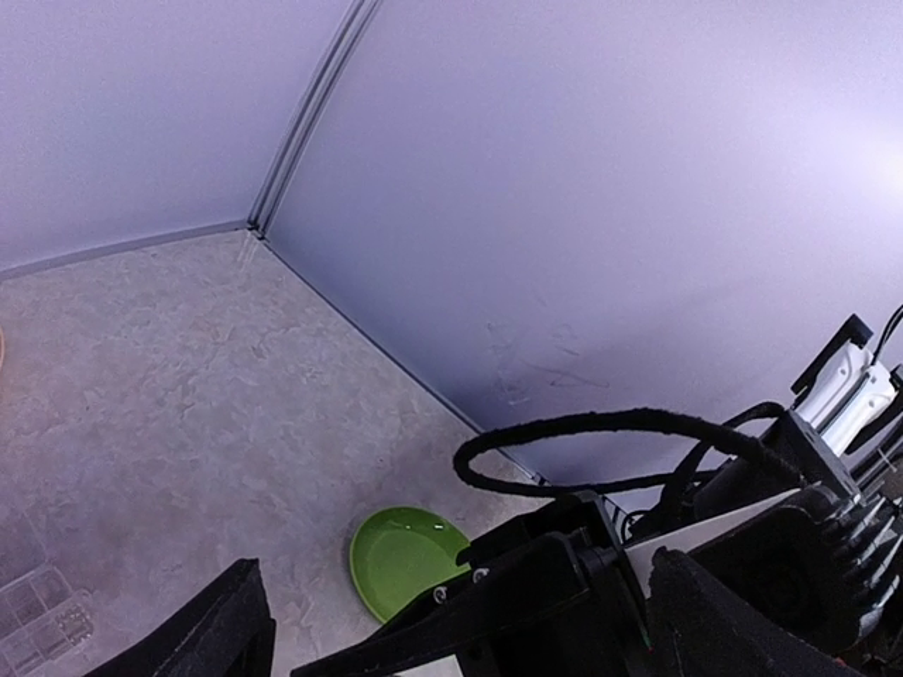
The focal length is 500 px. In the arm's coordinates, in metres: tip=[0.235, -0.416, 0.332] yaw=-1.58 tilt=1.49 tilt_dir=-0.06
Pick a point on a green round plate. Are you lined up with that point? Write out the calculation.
Green round plate: at (405, 549)
Where the gripper would land if lowered vertically: (412, 622)
Offset right in the image ≈ 0.130 m
Offset up in the image ≈ 0.238 m
Image right, in the arm's axes = (cos(yaw), sin(yaw)) = (cos(-1.58), sin(-1.58)) = (-0.009, -1.000)
Image up, in the arm's axes = (-sin(yaw), cos(yaw)) = (1.000, -0.009)
Move = offset right × image right + offset up × image up = 0.130 × (-0.009, -1.000) + 0.238 × (1.000, -0.009) = (0.237, -0.132) m
Target = tip + move = (0.235, -0.416) + (0.237, -0.132) = (0.472, -0.548) m
Distance to move = √(0.237² + (-0.132)²) = 0.271 m
Lined up (within 0.02 m)? 0.271 ≥ 0.02, so no
